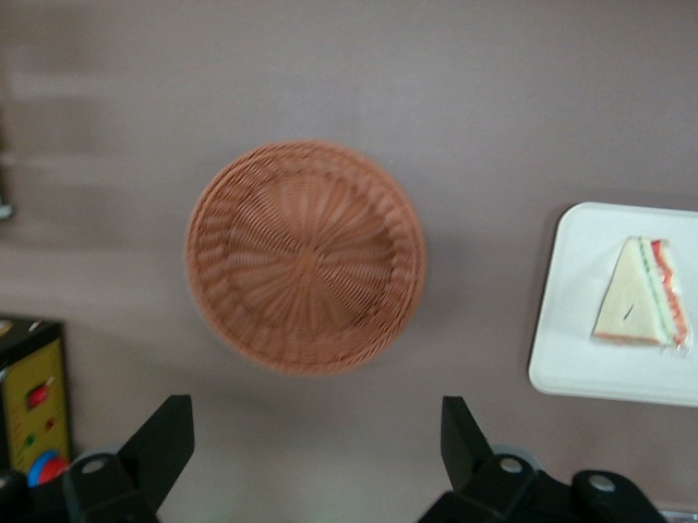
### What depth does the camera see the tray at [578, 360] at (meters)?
0.583 metres.

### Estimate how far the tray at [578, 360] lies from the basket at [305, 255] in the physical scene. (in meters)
0.402 metres.

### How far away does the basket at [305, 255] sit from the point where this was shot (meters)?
0.555 metres.

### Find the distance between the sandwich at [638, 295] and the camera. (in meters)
0.557 metres.

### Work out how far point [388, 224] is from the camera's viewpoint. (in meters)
0.528 metres.

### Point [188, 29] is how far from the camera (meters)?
0.510 metres.

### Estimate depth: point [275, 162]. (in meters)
0.502 metres.

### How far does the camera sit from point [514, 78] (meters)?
0.506 metres.

